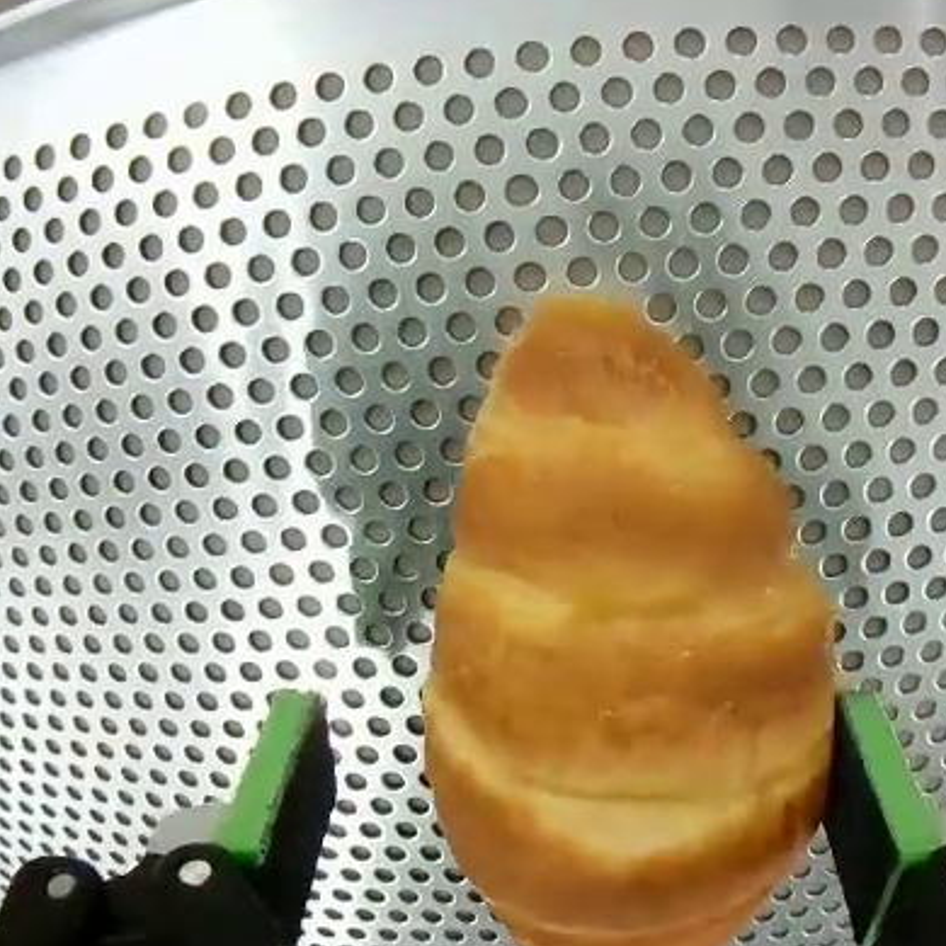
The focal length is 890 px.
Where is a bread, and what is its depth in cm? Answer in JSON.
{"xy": [619, 644], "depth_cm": 11.4}
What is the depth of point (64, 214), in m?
0.139
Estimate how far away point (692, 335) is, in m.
0.145
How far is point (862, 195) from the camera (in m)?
0.135
